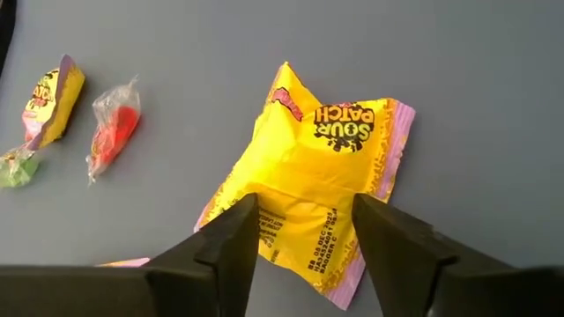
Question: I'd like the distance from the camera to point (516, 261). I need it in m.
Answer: 0.084 metres

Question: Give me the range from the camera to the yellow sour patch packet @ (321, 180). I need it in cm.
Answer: 10.4 centimetres

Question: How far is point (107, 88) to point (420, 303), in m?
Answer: 0.253 metres

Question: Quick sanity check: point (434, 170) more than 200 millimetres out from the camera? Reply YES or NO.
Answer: NO

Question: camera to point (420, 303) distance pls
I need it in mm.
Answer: 66 millimetres

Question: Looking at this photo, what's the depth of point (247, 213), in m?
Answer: 0.086 metres

